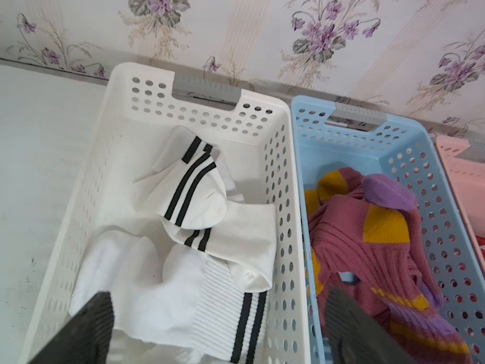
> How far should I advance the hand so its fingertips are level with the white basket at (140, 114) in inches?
about 11.0 in
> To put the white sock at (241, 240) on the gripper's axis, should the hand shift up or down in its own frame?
down
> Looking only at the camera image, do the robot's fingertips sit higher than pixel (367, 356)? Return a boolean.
true
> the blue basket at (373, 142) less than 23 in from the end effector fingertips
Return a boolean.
true
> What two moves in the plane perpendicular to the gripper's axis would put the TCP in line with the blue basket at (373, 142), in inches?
9.0 in to the right, then 4.0 in down
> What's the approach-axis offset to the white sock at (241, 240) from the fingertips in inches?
about 6.0 in
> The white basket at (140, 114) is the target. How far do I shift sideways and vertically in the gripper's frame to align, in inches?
4.1 in to the left, then 1.7 in down
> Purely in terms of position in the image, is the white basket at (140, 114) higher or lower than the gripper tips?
higher
